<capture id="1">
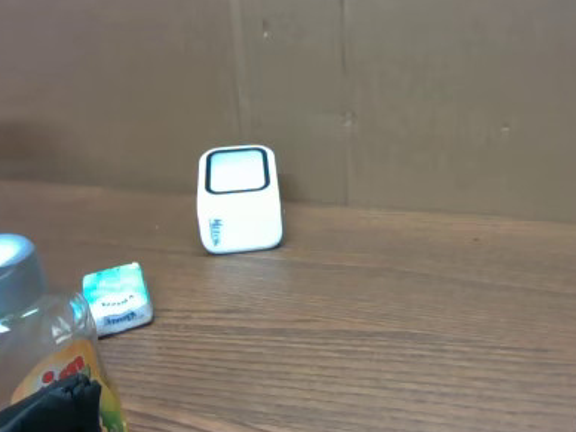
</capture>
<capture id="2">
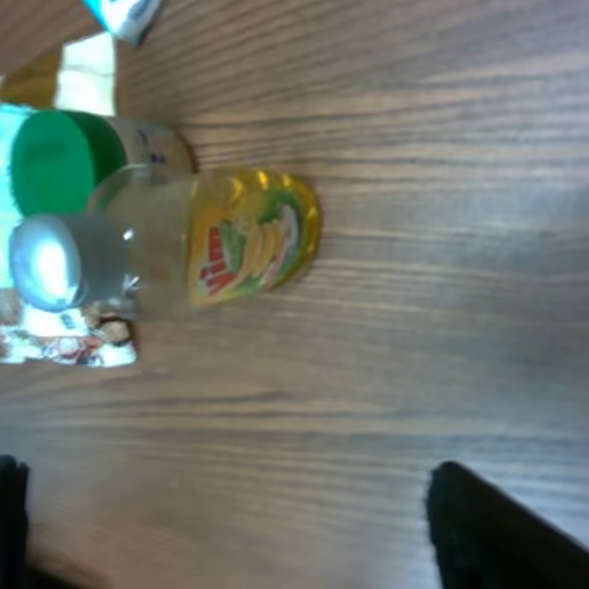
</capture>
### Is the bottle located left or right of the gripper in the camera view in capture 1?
Left

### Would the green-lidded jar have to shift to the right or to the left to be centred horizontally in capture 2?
Right

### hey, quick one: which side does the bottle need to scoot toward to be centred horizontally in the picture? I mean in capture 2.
Right

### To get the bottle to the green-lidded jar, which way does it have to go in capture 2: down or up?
Up

